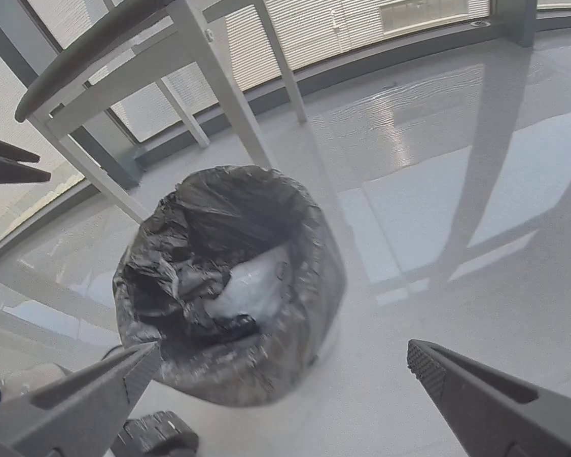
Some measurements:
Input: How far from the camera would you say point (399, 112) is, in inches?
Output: 24.1 inches
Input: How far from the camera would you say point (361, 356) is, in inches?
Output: 14.4 inches
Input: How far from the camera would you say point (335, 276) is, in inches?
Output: 9.2 inches
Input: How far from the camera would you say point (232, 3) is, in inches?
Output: 17.5 inches
